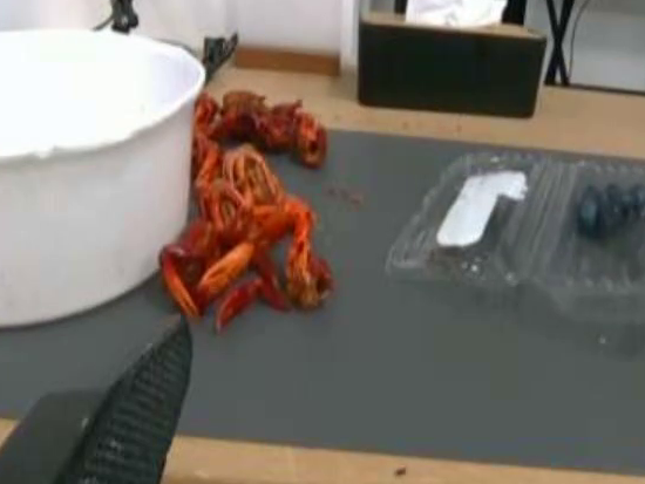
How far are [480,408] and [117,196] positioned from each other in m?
0.226

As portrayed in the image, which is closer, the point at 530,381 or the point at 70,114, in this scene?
the point at 530,381

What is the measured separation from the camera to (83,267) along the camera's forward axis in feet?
1.147

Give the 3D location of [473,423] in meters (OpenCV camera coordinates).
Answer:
(0.081, 0.073, 0.298)

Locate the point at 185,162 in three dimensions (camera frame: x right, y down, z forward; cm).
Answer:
(-8.9, -3.9, 38.9)

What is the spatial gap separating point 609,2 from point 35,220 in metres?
3.058

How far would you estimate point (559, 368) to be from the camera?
334 mm

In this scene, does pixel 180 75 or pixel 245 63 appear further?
pixel 245 63

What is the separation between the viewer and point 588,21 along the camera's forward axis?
110.68 inches

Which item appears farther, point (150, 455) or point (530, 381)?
point (530, 381)

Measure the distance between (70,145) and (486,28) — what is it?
1.719 ft

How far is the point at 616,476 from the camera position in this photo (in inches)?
10.68

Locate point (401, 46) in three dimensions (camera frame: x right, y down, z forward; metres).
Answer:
(0.097, -0.177, 0.690)

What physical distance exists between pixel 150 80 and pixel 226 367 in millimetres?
222

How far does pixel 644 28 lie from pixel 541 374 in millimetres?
3033

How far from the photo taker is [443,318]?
0.371 metres

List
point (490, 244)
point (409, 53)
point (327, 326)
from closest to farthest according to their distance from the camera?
point (327, 326) < point (490, 244) < point (409, 53)

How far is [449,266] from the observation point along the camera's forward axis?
16.40 inches

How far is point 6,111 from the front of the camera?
1.555 ft

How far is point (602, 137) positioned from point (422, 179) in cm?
27.8

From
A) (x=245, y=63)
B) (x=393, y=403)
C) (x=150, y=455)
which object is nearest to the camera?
(x=150, y=455)

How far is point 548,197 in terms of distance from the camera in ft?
1.676

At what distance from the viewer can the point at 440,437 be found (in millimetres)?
291
